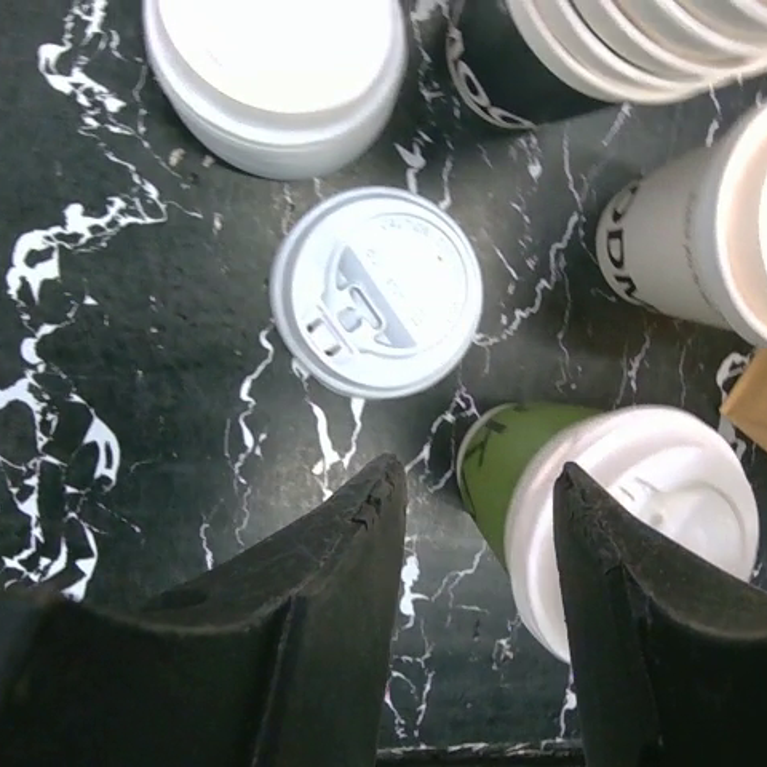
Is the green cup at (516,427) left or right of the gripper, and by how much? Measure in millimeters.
Right 14 mm.
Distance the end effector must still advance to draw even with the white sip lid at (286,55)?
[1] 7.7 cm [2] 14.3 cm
2
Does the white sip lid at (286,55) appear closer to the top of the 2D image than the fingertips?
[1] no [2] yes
2
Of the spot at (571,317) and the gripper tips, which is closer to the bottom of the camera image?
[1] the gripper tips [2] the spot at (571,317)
1
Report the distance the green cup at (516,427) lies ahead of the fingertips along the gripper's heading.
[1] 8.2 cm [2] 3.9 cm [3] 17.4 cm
1
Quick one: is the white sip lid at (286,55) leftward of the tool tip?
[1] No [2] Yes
2
